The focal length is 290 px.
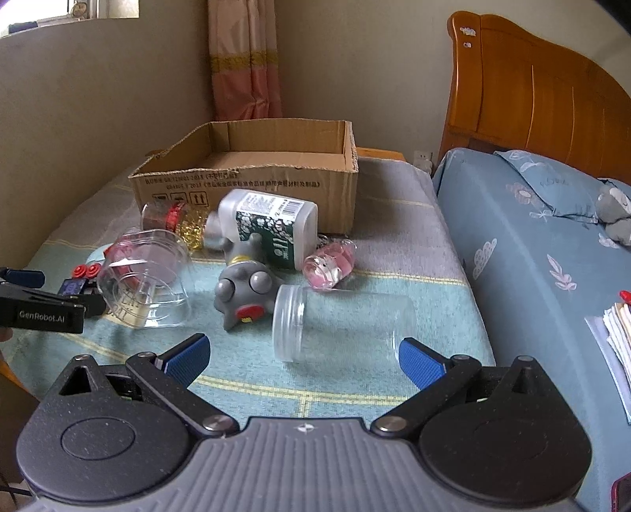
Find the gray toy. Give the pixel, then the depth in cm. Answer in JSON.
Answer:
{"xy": [245, 291], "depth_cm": 21.4}

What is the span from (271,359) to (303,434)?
0.523ft

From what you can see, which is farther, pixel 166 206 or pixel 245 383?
pixel 166 206

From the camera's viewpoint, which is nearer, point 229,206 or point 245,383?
point 245,383

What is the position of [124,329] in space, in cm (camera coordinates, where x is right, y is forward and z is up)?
(-16.0, 22.1, -5.2)

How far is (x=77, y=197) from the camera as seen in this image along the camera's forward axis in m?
0.435

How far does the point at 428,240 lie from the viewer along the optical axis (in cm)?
31.8

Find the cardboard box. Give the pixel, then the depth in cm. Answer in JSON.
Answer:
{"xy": [252, 184], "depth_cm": 27.9}

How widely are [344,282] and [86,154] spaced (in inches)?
21.89

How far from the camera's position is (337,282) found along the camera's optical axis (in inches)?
9.82

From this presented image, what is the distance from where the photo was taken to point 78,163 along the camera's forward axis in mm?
416

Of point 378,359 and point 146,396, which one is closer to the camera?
point 146,396

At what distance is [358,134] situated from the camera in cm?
120.1

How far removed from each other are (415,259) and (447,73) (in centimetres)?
115.6

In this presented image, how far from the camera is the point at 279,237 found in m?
0.248

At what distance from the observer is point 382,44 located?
0.915 m

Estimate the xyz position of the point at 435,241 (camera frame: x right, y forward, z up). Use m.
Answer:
(0.151, 0.318, 0.034)

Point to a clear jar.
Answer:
(338,324)

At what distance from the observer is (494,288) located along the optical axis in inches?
23.27

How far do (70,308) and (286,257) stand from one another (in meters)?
0.187
